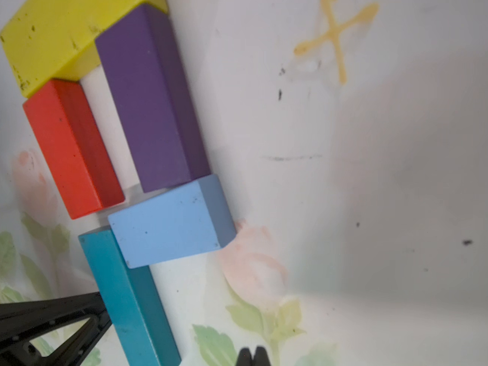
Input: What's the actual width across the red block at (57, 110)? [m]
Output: 0.032m or so.
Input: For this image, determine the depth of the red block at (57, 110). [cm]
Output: Close to 12.0cm.
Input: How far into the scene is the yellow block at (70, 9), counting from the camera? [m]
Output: Somewhere near 0.101m.
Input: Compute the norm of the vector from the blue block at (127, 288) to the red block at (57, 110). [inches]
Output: Around 3.5in.
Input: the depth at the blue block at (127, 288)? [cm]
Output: Depth: 13.6cm.
